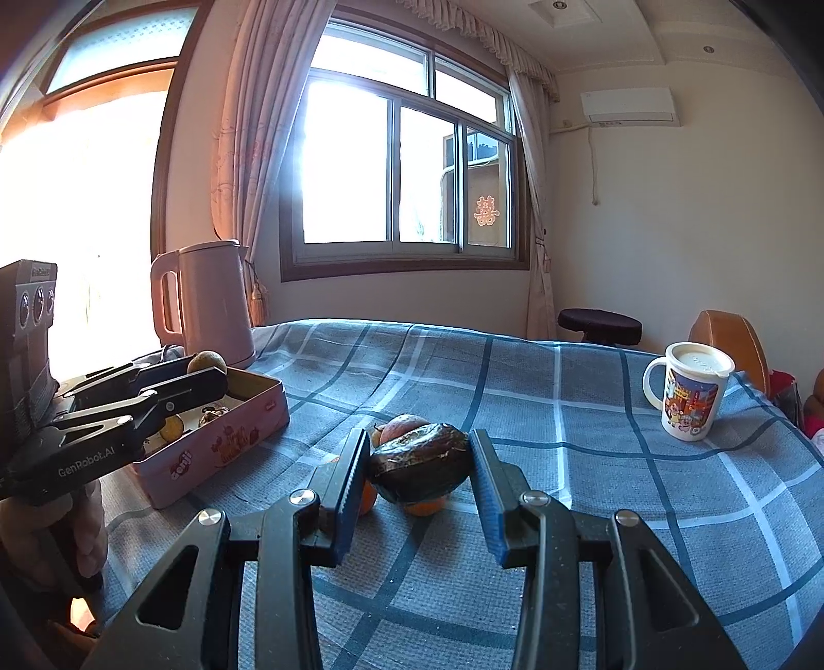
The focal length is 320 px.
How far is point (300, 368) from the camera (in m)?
0.484
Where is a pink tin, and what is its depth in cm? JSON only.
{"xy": [184, 464], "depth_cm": 20.7}
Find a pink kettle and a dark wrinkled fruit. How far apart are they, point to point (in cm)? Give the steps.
Pink kettle: at (212, 308), depth ~ 44.9 cm
Dark wrinkled fruit: at (425, 464), depth ~ 9.7 cm
Gap in the image plane ~ 36.2 cm
Depth gap = 44.9 - 9.7 = 35.2 cm
Total distance = sqrt(gap in the image plane**2 + depth gap**2) = sqrt(36.2**2 + 35.2**2) = 50.5 cm
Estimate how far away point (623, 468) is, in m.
0.243
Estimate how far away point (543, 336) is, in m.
2.334
